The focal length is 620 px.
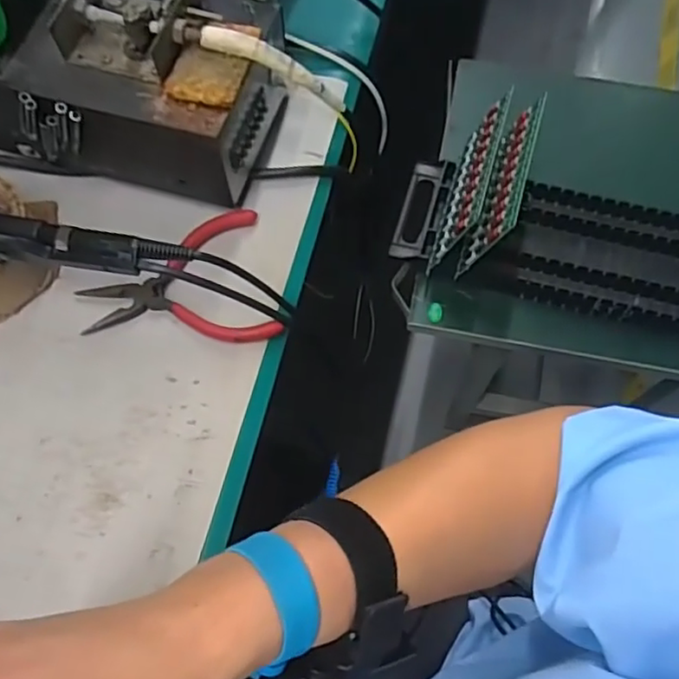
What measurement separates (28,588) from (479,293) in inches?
20.86

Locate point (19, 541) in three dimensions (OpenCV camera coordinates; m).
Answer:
(-0.178, 0.113, 0.336)

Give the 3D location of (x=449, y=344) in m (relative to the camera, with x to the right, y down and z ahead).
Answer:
(0.190, 0.014, 1.088)

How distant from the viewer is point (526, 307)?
70.0 cm

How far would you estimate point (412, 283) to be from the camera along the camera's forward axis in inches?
28.34

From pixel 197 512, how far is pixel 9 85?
0.28m

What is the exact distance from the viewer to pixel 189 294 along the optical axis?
1.298 ft

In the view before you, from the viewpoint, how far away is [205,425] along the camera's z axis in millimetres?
368

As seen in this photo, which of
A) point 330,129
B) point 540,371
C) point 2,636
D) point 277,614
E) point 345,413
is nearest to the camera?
point 2,636

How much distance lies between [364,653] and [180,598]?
89 mm

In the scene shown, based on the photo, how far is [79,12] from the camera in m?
0.38

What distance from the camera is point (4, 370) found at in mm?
378

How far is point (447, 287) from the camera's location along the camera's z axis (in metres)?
0.71

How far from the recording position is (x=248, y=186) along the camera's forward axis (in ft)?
1.42

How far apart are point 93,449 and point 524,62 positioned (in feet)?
4.47

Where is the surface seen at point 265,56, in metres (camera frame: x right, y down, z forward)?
(-0.043, -0.160, 0.375)

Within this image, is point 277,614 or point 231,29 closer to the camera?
point 277,614

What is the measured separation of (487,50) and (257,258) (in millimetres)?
1217

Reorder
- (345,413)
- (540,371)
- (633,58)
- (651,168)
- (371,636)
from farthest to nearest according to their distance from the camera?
1. (633,58)
2. (540,371)
3. (651,168)
4. (345,413)
5. (371,636)

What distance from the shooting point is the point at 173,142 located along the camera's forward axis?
0.38 metres

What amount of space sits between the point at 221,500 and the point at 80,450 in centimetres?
8.8

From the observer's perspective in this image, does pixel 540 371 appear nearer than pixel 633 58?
Yes

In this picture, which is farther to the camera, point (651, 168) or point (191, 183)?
point (651, 168)
